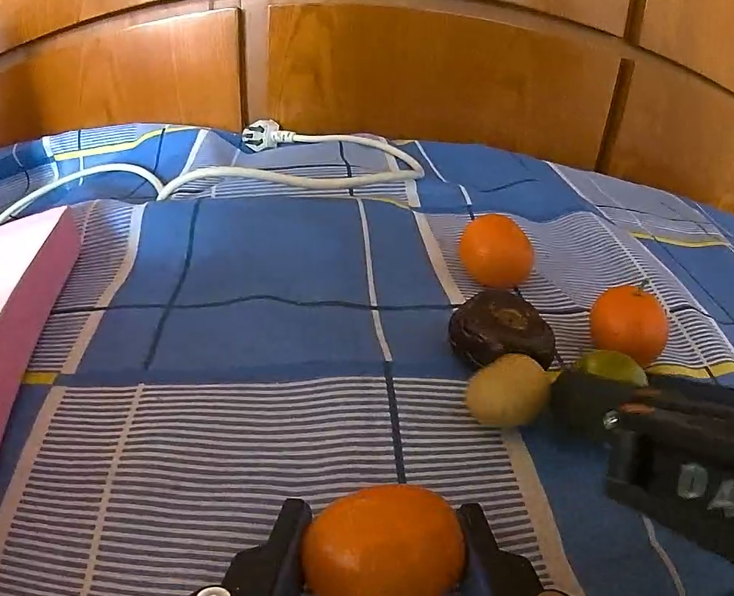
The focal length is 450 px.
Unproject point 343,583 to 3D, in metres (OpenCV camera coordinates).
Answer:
(-0.006, 0.060, 0.081)

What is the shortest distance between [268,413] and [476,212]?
204 millimetres

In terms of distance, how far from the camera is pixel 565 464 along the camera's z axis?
5.14 inches

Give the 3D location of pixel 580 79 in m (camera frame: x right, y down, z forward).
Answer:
(0.217, -0.245, 0.402)

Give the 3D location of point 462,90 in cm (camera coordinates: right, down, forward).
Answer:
(9.0, -21.0, 40.6)

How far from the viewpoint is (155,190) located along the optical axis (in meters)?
0.31

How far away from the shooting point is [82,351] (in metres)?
0.16

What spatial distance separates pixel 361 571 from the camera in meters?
0.08

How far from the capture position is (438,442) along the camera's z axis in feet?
0.45

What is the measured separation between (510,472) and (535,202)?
23.9 centimetres

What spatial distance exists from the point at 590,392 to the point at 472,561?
0.06 meters

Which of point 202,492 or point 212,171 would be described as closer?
point 202,492

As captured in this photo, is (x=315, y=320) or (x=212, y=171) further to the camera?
(x=212, y=171)

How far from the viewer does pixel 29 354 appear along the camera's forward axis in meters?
0.15

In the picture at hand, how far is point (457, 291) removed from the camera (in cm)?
21.4

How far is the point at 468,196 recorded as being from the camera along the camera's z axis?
1.008 feet

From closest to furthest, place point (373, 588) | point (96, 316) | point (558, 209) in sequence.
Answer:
point (373, 588)
point (96, 316)
point (558, 209)

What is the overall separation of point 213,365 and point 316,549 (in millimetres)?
90

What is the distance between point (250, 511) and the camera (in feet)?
0.36

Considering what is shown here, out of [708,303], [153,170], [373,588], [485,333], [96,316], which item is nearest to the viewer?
[373,588]

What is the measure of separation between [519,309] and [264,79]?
33.7cm

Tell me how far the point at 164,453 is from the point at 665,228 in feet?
1.33

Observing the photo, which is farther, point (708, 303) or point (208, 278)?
point (708, 303)
